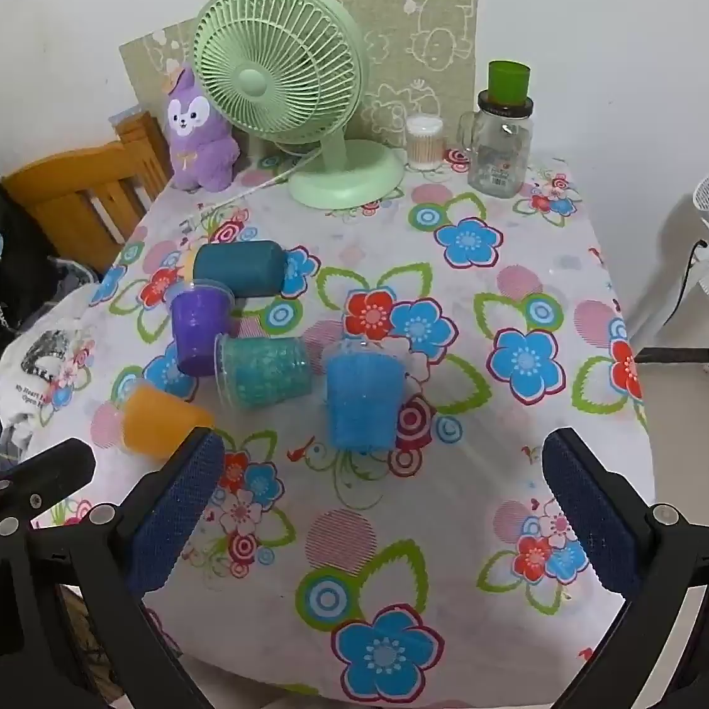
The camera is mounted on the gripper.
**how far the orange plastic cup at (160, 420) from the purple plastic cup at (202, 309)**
116 millimetres

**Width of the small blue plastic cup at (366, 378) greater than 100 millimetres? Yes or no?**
No

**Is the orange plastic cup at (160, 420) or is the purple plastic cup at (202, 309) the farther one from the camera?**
The purple plastic cup

